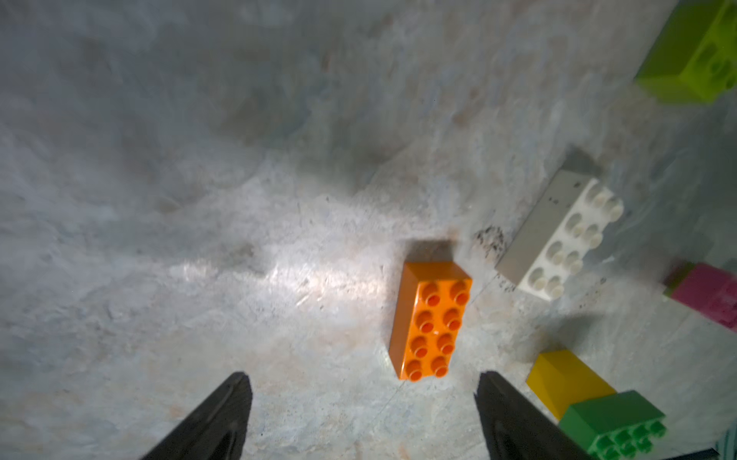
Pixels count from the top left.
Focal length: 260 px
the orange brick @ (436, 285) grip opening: 1.4 inches
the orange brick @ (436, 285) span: 2.6 inches
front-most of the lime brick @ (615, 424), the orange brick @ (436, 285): The orange brick
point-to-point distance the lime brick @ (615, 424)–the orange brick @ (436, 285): 6.1 inches
